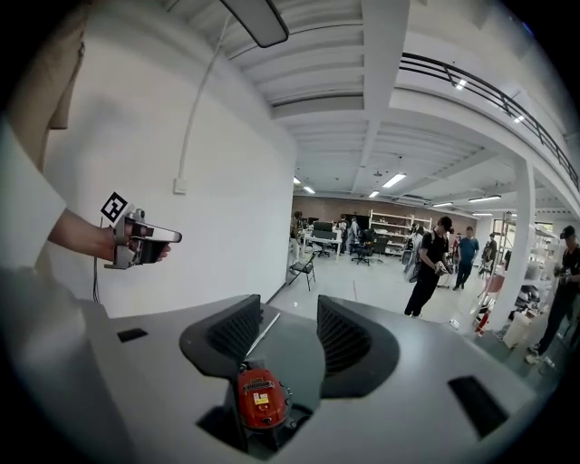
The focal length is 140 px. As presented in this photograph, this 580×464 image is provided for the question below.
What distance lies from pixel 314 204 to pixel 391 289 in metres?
3.96

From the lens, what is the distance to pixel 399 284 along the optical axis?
9.517 feet

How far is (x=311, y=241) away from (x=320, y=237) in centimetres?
90.4

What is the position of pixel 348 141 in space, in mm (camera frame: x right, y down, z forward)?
(1069, -1613, 2155)

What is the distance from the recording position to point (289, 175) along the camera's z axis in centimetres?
226.4

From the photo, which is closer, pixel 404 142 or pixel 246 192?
pixel 246 192

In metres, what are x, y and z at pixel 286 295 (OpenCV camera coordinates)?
(-0.061, 1.240, 2.418)

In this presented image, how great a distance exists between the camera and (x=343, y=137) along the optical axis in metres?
2.04

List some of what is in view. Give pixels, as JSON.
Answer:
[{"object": "red canister vacuum cleaner", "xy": [261, 400]}]

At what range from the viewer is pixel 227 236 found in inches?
46.04

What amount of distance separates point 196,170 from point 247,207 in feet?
2.15

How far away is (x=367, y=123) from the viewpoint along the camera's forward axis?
1.54 metres

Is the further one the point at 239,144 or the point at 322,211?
the point at 322,211

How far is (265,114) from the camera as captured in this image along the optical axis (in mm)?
1375

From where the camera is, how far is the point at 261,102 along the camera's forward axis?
1244mm

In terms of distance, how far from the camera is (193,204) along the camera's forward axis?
0.83 metres

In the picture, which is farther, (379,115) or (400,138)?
(400,138)

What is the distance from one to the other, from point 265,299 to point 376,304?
2061 millimetres
